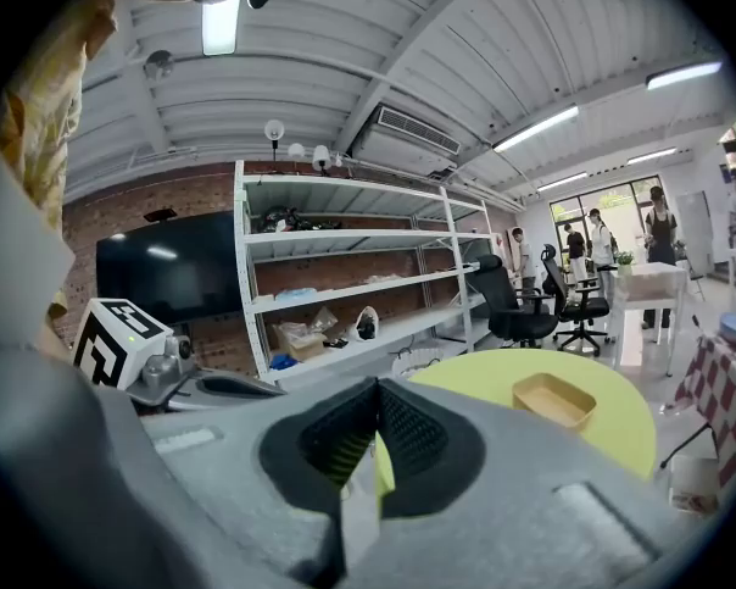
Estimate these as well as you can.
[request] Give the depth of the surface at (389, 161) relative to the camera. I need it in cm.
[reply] Approximately 209.2 centimetres.
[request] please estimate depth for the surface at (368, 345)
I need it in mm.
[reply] Approximately 1365 millimetres.
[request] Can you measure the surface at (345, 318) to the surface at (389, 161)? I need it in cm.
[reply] approx 207.0 centimetres
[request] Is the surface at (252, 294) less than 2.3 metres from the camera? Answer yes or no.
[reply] Yes
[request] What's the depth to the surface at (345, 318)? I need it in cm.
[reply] The camera is 198.5 centimetres from the surface at (345, 318).
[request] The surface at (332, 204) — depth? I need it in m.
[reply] Around 1.671 metres.
